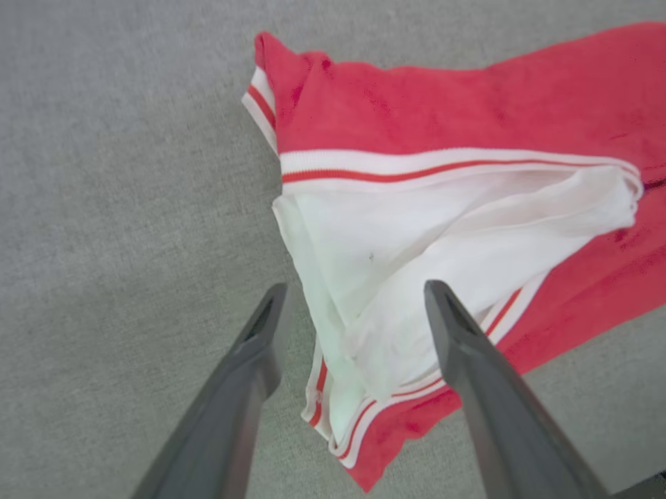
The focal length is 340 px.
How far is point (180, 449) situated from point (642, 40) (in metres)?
0.260

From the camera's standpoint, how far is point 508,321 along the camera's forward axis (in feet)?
0.493

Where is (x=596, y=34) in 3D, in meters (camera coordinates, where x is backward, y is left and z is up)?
(-0.161, -0.140, 0.115)

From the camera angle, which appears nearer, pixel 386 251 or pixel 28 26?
pixel 386 251

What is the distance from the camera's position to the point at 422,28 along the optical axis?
17.3 cm

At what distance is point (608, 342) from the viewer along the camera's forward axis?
0.172m

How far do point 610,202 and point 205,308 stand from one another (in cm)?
19.2

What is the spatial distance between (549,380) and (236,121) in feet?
0.702

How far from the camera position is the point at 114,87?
182mm

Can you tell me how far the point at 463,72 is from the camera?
0.530ft

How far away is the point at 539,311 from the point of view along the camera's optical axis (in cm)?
15.6

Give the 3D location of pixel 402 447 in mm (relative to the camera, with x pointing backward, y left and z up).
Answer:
(-174, -36, -102)

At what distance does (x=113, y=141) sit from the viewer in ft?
0.586

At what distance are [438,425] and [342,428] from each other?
56mm

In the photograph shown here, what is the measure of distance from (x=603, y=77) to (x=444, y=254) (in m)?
0.133

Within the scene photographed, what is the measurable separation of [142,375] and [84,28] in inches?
7.45

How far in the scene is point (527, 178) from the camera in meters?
0.151

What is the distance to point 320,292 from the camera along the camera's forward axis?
0.148 meters

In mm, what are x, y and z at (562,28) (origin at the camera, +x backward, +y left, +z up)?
(-169, -126, 123)
